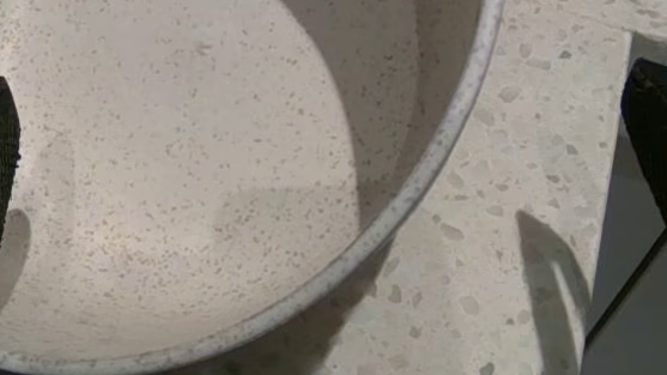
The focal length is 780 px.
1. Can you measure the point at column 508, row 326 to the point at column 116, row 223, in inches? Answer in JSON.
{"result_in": 3.3}
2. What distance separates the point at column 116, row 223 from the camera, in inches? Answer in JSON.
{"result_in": 6.4}
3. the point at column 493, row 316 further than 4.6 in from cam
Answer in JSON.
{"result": true}
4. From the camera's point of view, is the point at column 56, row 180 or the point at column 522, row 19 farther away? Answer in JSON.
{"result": "point at column 522, row 19"}
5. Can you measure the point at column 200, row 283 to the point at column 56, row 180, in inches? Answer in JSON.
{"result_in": 1.7}
